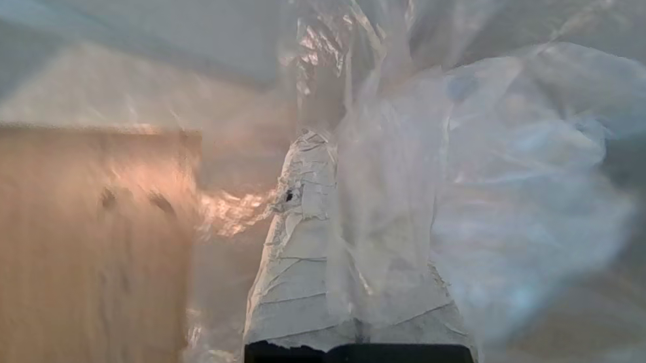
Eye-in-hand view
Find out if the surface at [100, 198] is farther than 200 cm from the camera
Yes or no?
no
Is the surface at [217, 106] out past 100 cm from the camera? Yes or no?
no
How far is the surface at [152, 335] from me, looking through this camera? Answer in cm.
Looks like 83.0 cm.
